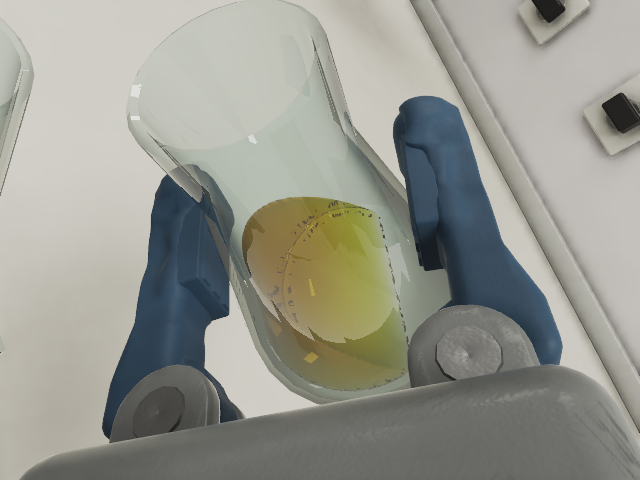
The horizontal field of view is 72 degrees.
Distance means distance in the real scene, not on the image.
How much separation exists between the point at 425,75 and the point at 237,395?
0.660 m

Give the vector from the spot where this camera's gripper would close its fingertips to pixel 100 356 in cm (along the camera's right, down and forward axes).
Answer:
(-11.2, 8.1, 11.3)

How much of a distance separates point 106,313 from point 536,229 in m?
0.677

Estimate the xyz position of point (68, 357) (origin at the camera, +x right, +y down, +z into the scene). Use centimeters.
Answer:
(-12.7, 6.0, 22.5)

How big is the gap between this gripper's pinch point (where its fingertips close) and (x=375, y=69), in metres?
0.571

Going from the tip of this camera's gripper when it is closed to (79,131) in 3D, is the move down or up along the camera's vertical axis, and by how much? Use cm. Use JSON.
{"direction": "up", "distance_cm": 5.1}

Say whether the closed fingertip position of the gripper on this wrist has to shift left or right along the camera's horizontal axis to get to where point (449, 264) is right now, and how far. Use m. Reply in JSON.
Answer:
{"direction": "right", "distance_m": 0.027}

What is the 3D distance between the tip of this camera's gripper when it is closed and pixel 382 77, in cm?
57.1

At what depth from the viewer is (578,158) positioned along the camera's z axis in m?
0.694

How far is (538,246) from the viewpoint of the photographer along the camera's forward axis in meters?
0.720

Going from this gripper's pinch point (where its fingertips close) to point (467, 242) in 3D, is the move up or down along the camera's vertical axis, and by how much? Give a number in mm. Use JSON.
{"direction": "down", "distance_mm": 20}

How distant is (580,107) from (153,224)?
0.761m

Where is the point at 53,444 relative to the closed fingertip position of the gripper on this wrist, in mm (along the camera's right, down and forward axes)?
(-119, 114, 83)

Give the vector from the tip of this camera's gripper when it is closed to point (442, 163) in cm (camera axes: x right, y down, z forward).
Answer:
(3.0, 0.3, -2.7)

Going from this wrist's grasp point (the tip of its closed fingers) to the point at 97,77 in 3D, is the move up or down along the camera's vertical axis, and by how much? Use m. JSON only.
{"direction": "up", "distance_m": 0.097}

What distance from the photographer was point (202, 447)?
5.1 cm

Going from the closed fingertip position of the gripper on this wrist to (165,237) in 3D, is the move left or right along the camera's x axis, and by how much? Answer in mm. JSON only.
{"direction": "left", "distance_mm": 34}

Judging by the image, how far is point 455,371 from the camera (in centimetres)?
6.3

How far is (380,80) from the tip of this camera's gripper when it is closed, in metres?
0.559

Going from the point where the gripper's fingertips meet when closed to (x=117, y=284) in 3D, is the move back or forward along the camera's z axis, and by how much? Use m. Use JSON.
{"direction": "forward", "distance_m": 0.137}
